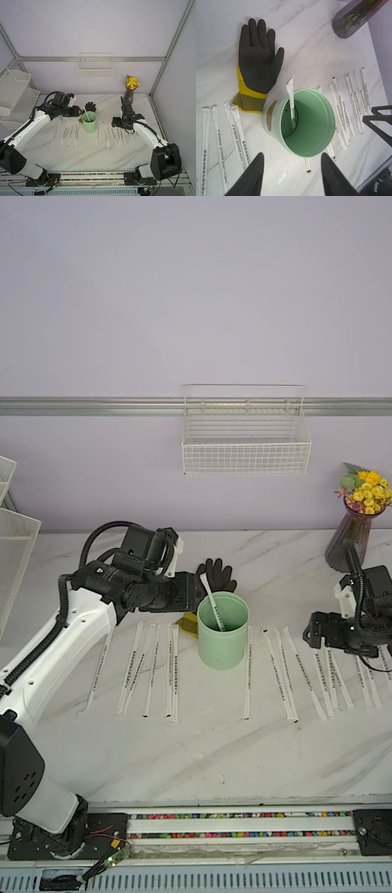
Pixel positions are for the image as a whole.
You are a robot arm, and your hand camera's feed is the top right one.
Query: If you want to line up with the yellow cuff at [252, 102], is it a left or a right move?
Result: Left.
Query: From the tips of the fingers, how far forward along the approach axis is the yellow cuff at [252, 102]?
Result: 182 millimeters.
